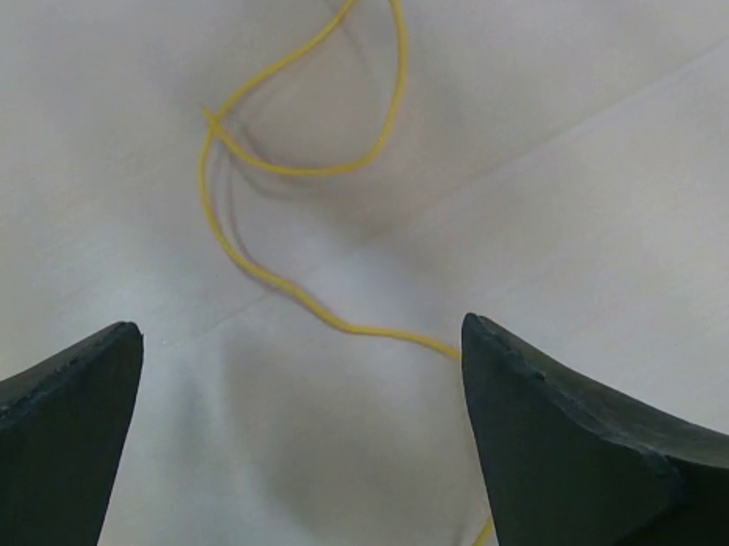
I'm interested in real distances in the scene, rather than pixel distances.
<question>Measure the straight-line distance from the point at 573,488 to the point at 349,211.</question>
<answer>~12.2 cm</answer>
<question>Tell me the distance from the camera to the point at 573,488.</question>
<answer>~8.7 cm</answer>
<question>Give the depth of the point at 401,141 relative to the camera.</question>
<answer>~19.5 cm</answer>
<question>Distance of the point at 707,60 from the lens?</question>
<answer>~19.3 cm</answer>
